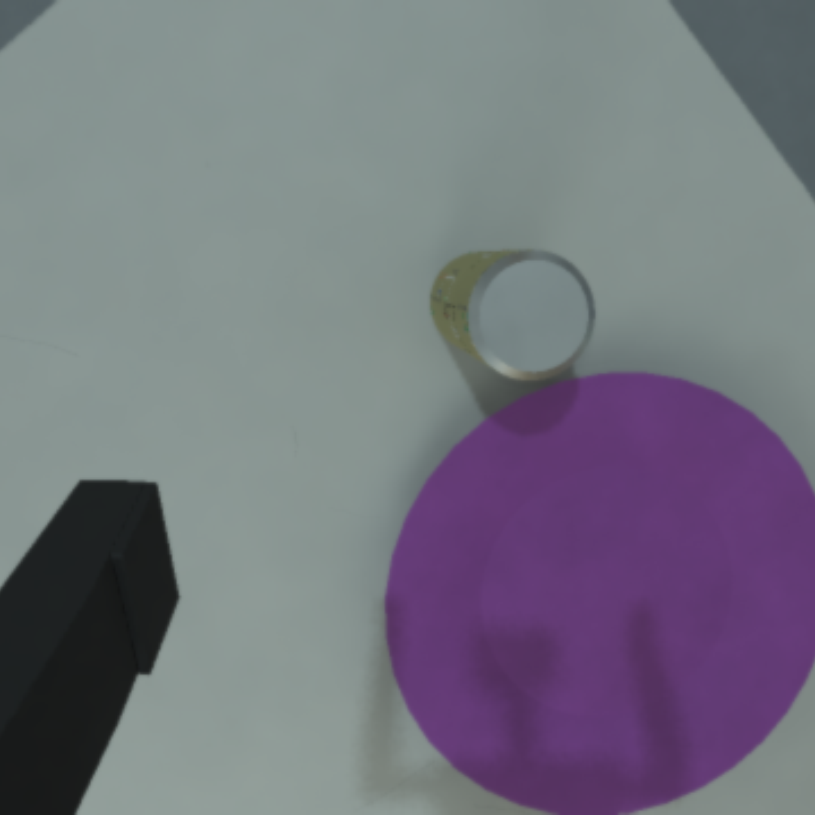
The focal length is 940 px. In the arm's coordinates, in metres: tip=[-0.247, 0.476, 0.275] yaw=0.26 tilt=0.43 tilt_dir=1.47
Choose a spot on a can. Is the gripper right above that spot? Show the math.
Can: pixel (515, 311)
Spot straight below the gripper: (373, 339)
Offset right in the image ≈ 0.049 m
Offset up in the image ≈ 0.023 m
Image right, in the arm's axes = (cos(yaw), sin(yaw)) = (cos(0.26), sin(0.26)) = (0.966, 0.257)
Image up, in the arm's axes = (-sin(yaw), cos(yaw)) = (-0.257, 0.966)
Move = offset right × image right + offset up × image up = 0.049 × (0.966, 0.257) + 0.023 × (-0.257, 0.966) = (0.041, 0.035) m
New position = tip + move = (-0.247, 0.476) + (0.041, 0.035) = (-0.206, 0.511) m
Length of the move = √(0.041² + 0.035²) = 0.054 m
Lined up (within 0.02 m)? 0.054 ≥ 0.02, so no
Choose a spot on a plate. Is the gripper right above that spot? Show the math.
Plate: pixel (607, 594)
Spot straight below the gripper: (373, 339)
Offset right in the image ≈ 0.134 m
Offset up in the image ≈ -0.146 m
Image right, in the arm's axes = (cos(yaw), sin(yaw)) = (cos(0.26), sin(0.26)) = (0.966, 0.257)
Image up, in the arm's axes = (-sin(yaw), cos(yaw)) = (-0.257, 0.966)
Move = offset right × image right + offset up × image up = 0.134 × (0.966, 0.257) + (-0.146) × (-0.257, 0.966) = (0.167, -0.107) m
New position = tip + move = (-0.247, 0.476) + (0.167, -0.107) = (-0.080, 0.369) m
Length of the move = √(0.167² + (-0.107)²) = 0.198 m
Lined up (within 0.02 m)? 0.198 ≥ 0.02, so no
